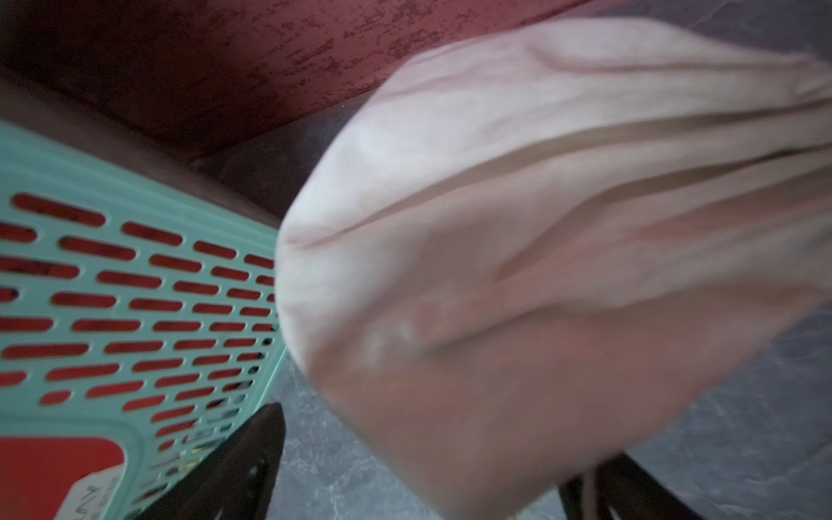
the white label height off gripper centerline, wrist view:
13.5 cm down
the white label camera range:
19.7 cm
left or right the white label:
left
